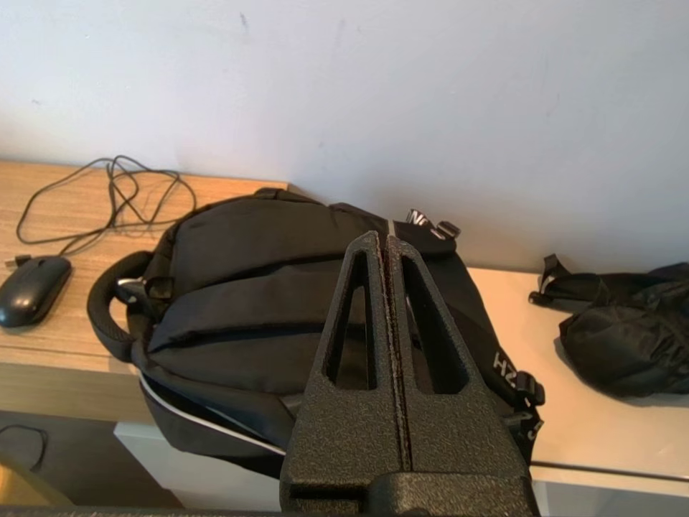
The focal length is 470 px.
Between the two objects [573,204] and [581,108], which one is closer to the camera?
[581,108]

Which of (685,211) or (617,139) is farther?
(685,211)

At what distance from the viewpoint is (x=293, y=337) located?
0.437 m

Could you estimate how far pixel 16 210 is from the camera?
72.0 cm

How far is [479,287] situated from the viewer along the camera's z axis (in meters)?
0.825

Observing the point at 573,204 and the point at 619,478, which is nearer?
the point at 619,478

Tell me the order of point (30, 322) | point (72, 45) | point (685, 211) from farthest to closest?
1. point (685, 211)
2. point (72, 45)
3. point (30, 322)

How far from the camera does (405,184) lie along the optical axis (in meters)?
0.748

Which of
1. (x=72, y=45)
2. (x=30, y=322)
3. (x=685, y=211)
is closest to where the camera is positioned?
(x=30, y=322)

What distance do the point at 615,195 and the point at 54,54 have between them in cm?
84.7

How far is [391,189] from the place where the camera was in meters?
0.758

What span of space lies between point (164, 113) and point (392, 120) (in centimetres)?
34.3

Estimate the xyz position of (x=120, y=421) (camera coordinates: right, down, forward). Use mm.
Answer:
(-320, 232, 658)

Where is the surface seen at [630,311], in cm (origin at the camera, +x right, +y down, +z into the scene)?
(42.8, 8.0, 69.3)

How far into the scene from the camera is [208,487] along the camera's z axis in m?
0.858

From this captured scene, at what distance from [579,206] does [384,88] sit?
0.364m

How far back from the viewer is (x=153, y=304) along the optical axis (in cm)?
50.9

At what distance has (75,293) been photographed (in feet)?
2.030

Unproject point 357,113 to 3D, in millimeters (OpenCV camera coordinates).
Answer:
(18, -206, 670)

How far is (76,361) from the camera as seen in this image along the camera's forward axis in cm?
55.9

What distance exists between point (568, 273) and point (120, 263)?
68.5 centimetres

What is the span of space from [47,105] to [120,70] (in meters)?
0.156

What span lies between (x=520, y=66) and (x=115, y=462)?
1360 mm
